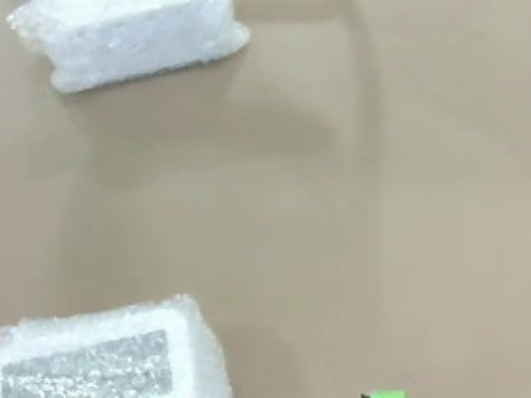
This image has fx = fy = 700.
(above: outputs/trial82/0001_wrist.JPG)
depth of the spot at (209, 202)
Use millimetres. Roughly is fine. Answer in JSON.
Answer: {"value_mm": 525}
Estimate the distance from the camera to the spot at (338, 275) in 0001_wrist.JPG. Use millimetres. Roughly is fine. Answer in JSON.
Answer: {"value_mm": 494}
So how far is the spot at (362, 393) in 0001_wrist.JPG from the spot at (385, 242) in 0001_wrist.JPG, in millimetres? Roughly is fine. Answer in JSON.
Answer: {"value_mm": 114}
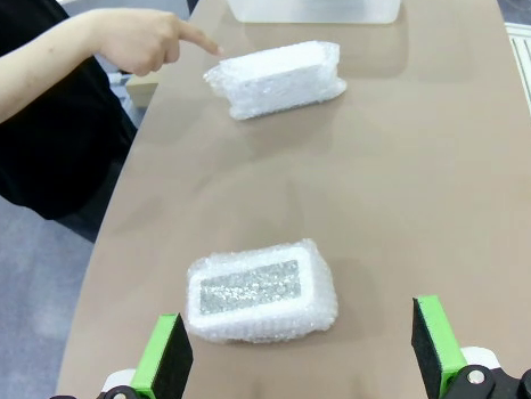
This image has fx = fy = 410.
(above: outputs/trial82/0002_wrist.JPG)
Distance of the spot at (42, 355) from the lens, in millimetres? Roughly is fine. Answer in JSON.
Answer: {"value_mm": 1483}
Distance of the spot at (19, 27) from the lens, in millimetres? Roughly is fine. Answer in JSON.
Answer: {"value_mm": 502}
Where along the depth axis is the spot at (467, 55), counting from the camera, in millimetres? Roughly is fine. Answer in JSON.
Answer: {"value_mm": 586}
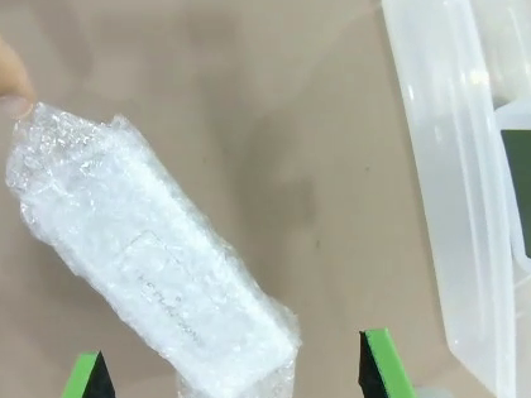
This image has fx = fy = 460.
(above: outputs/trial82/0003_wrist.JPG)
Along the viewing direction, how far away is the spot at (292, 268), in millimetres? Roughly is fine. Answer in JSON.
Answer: {"value_mm": 292}
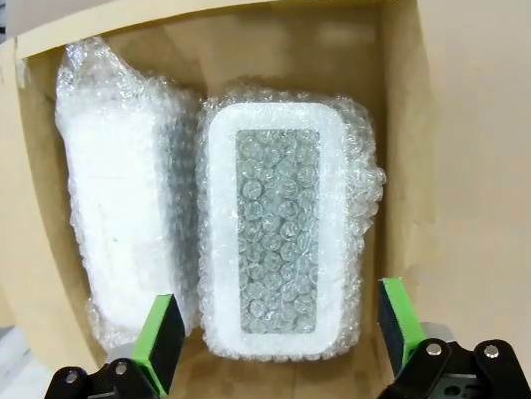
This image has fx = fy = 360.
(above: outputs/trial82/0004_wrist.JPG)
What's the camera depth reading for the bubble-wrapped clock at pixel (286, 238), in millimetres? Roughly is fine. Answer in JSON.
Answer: {"value_mm": 177}
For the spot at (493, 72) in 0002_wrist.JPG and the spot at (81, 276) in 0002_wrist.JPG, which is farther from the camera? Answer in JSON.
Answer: {"value": "spot at (81, 276) in 0002_wrist.JPG"}
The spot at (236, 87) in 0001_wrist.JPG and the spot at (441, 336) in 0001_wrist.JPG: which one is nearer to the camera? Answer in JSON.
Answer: {"value": "spot at (441, 336) in 0001_wrist.JPG"}
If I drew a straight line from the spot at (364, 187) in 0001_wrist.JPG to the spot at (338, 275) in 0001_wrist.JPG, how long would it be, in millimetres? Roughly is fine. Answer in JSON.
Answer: {"value_mm": 76}
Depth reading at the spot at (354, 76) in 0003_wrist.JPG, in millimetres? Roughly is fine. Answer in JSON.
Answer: {"value_mm": 287}
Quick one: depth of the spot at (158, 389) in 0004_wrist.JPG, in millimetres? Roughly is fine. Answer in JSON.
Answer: {"value_mm": 111}
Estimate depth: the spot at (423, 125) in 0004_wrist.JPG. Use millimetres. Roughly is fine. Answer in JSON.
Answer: {"value_mm": 133}
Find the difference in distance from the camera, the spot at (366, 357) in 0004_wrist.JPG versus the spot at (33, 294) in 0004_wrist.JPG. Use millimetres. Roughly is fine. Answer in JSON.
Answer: {"value_mm": 32}
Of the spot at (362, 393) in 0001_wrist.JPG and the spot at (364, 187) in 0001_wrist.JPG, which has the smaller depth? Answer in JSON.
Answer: {"value": "spot at (362, 393) in 0001_wrist.JPG"}
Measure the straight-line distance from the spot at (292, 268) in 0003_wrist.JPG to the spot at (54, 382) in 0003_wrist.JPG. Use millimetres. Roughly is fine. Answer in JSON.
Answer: {"value_mm": 171}
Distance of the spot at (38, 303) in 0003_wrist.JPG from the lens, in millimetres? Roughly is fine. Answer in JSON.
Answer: {"value_mm": 245}
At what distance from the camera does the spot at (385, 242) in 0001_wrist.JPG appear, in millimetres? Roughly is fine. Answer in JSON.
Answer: {"value_mm": 509}
